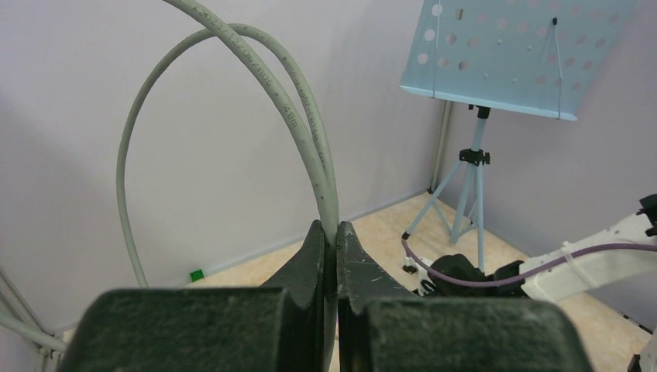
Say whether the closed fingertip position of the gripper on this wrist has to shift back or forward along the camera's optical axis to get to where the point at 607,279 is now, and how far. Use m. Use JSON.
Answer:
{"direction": "forward", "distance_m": 0.289}

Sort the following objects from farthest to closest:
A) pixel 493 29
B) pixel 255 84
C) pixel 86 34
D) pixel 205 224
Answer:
1. pixel 205 224
2. pixel 255 84
3. pixel 493 29
4. pixel 86 34

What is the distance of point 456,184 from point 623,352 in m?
0.616

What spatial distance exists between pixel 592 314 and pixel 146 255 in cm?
105.9

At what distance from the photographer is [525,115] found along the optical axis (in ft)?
2.935

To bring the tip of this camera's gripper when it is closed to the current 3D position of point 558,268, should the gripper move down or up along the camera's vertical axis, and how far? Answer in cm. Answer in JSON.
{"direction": "down", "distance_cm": 9.8}

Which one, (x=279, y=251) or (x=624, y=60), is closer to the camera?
(x=624, y=60)

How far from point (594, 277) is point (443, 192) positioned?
2.471 feet

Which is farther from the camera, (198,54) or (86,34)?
(198,54)

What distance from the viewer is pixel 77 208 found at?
0.670 m

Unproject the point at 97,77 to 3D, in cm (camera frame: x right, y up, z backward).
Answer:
(-42.3, 19.5, -59.1)

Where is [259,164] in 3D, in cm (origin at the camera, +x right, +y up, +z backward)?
(-19.0, 5.5, -85.1)

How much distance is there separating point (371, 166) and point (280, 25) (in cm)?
50.8

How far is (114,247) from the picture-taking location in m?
0.744

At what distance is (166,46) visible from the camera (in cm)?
62.7

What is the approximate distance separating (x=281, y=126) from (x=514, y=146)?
0.653m

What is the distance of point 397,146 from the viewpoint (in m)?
1.091

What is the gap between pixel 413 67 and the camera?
0.651 meters

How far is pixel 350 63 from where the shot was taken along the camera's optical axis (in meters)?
0.856

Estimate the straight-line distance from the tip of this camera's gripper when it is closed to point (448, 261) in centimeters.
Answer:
47.7

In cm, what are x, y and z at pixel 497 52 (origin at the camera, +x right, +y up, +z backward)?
(31.6, 25.9, -64.3)

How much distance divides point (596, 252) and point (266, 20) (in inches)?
27.84

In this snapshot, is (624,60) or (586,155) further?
(586,155)

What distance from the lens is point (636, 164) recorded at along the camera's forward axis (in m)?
0.718

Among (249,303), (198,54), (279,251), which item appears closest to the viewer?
(249,303)

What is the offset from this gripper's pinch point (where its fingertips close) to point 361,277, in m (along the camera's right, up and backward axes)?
(0.007, -0.004, 0.065)

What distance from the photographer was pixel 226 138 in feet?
2.535
